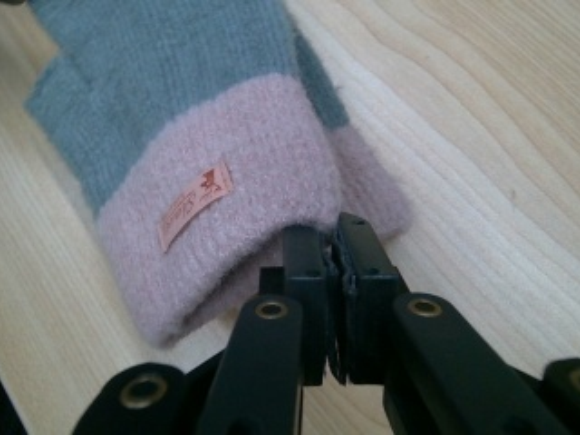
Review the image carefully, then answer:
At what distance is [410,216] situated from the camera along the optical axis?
16.9 cm

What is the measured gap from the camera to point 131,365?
161 mm

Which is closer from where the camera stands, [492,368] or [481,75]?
[492,368]

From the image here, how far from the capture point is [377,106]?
185 mm

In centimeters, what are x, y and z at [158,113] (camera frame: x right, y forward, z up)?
(-4.7, 14.1, 3.7)

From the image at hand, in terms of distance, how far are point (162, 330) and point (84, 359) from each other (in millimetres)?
75

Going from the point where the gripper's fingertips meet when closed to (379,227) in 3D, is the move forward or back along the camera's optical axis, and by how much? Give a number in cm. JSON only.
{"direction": "forward", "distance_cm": 4.9}

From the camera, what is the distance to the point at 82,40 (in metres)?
0.152

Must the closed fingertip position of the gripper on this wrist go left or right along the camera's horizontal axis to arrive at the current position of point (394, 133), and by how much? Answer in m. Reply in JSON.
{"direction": "right", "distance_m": 0.039}

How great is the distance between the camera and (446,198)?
0.172 meters

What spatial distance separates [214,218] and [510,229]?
13.1cm

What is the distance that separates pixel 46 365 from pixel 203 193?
11.9 cm

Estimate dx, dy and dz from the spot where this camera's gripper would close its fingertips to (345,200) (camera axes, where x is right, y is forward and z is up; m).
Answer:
(0.014, 0.049, 0.013)

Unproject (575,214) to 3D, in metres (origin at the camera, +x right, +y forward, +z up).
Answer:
(0.122, 0.168, 0.001)

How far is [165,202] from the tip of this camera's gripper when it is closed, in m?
0.053

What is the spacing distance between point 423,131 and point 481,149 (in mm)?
27

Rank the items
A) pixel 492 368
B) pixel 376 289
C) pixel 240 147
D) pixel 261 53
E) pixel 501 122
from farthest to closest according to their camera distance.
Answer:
1. pixel 501 122
2. pixel 261 53
3. pixel 240 147
4. pixel 376 289
5. pixel 492 368

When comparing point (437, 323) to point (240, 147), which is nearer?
point (437, 323)

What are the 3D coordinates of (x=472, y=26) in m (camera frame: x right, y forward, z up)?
(0.090, 0.193, 0.094)

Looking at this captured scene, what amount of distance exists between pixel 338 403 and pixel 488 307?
0.072 m

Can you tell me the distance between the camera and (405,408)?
0.067m

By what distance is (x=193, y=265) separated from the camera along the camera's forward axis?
10.1 centimetres

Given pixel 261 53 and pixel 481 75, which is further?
pixel 481 75

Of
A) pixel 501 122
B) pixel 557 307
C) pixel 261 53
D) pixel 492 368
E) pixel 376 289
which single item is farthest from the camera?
pixel 501 122

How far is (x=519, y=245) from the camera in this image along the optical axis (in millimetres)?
166

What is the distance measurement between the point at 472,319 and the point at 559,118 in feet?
0.332

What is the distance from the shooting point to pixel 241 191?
10.1cm
